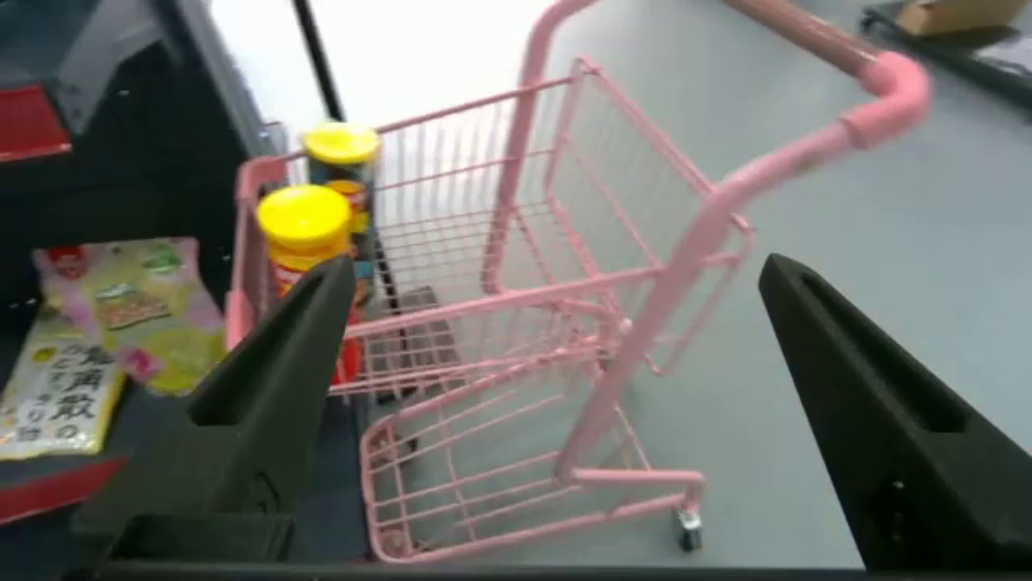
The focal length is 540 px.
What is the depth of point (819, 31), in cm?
46.4
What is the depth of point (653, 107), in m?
2.23
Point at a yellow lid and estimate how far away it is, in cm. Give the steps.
Pixel: (339, 142)
Edges: (303, 138), (377, 147)
Size in the image = sqrt((377 - 303)^2 + (147 - 138)^2) = 75 px
Physical size: about 6.6 cm
Distance from the camera = focal length * physical size / size in the image = 540 * 6.6 / 75 = 47.5 cm
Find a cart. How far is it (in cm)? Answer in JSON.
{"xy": [471, 484], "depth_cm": 106.1}
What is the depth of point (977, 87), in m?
2.17
